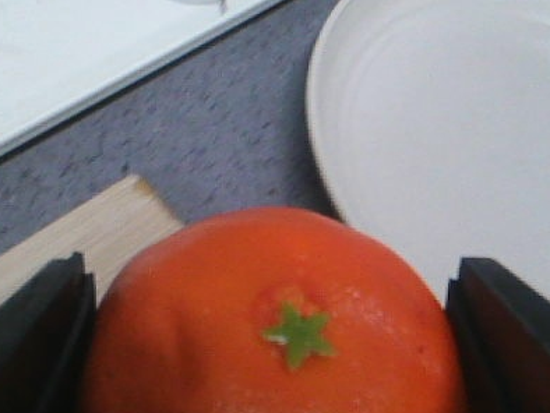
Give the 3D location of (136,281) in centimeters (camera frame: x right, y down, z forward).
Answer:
(-2.1, 1.1, 10.5)

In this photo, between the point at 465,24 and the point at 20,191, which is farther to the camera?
the point at 465,24

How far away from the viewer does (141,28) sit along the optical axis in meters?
0.273

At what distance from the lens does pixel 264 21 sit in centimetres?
28.9

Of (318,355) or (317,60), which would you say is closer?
(318,355)

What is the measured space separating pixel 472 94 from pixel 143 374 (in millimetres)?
220

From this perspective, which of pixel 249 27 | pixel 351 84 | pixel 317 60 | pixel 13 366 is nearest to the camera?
pixel 13 366

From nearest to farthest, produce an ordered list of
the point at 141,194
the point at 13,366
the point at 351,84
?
the point at 13,366, the point at 141,194, the point at 351,84

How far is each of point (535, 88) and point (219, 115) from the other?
5.26 inches

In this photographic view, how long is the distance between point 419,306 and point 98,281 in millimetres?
122

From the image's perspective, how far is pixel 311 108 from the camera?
0.231 m

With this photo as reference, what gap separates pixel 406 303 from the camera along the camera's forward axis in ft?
0.336

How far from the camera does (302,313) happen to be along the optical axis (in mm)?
94

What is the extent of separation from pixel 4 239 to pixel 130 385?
0.143 metres

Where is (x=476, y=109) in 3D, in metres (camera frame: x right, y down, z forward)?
(0.082, -0.039, 0.275)

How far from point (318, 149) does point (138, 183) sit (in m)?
0.059

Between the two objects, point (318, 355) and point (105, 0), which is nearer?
point (318, 355)

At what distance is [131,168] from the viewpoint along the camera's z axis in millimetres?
242

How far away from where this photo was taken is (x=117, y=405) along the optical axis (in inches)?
3.73

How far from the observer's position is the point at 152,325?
0.317ft

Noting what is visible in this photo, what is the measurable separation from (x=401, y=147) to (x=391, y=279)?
16.1cm

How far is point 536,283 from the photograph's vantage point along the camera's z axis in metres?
0.238

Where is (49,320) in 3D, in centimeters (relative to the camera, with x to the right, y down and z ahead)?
(-3.1, 1.5, 9.6)
